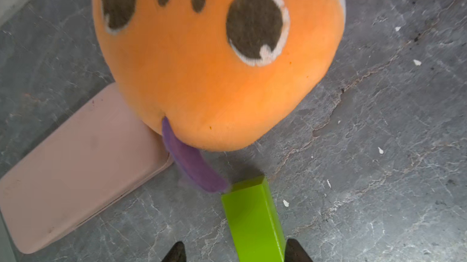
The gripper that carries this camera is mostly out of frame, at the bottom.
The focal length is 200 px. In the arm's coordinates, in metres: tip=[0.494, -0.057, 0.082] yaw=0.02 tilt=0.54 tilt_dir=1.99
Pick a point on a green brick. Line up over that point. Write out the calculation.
Green brick: at (250, 236)
Going straight down, the gripper lands at: (246, 228)
Offset right in the picture ~ 0.003 m
Offset up in the picture ~ -0.004 m
Picture right, in the arm's axes = (cos(yaw), sin(yaw)) = (cos(0.02), sin(0.02)) = (1.000, 0.020)
Picture up, in the arm's axes = (-sin(yaw), cos(yaw)) = (-0.020, 1.000)
Move = offset right * picture right + offset up * picture up = 0.003 * (1.000, 0.020) + (-0.004) * (-0.020, 1.000) = (0.003, -0.004) m
New position = tip + move = (0.494, -0.057) + (0.003, -0.004) = (0.497, -0.061) m
Distance to move = sqrt(0.003**2 + (-0.004)**2) = 0.005 m
Lined up before moving (within 0.02 m)? 0.005 < 0.02, so yes
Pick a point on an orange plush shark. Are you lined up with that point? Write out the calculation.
Orange plush shark: at (215, 60)
Going straight down, the gripper lands at: (246, 228)
Offset right in the picture ~ 0.000 m
Offset up in the picture ~ 0.077 m
Picture right, in the arm's axes = (cos(yaw), sin(yaw)) = (cos(0.02), sin(0.02)) = (1.000, 0.020)
Picture up, in the arm's axes = (-sin(yaw), cos(yaw)) = (-0.020, 1.000)
Move = offset right * picture right + offset up * picture up = 0.000 * (1.000, 0.020) + 0.077 * (-0.020, 1.000) = (-0.002, 0.077) m
New position = tip + move = (0.494, -0.057) + (-0.002, 0.077) = (0.492, 0.020) m
Distance to move = sqrt((-0.002)**2 + 0.077**2) = 0.077 m
Lined up (within 0.02 m)? 0.077 >= 0.02, so no
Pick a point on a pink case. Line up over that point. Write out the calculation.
Pink case: at (80, 167)
Going straight down, the gripper lands at: (246, 228)
Offset right in the picture ~ -0.126 m
Offset up in the picture ~ 0.034 m
Picture right, in the arm's axes = (cos(yaw), sin(yaw)) = (cos(0.02), sin(0.02)) = (1.000, 0.020)
Picture up, in the arm's axes = (-sin(yaw), cos(yaw)) = (-0.020, 1.000)
Move = offset right * picture right + offset up * picture up = -0.126 * (1.000, 0.020) + 0.034 * (-0.020, 1.000) = (-0.127, 0.031) m
New position = tip + move = (0.494, -0.057) + (-0.127, 0.031) = (0.367, -0.026) m
Distance to move = sqrt((-0.127)**2 + 0.031**2) = 0.131 m
Lined up before moving (within 0.02 m)? 0.131 >= 0.02, so no
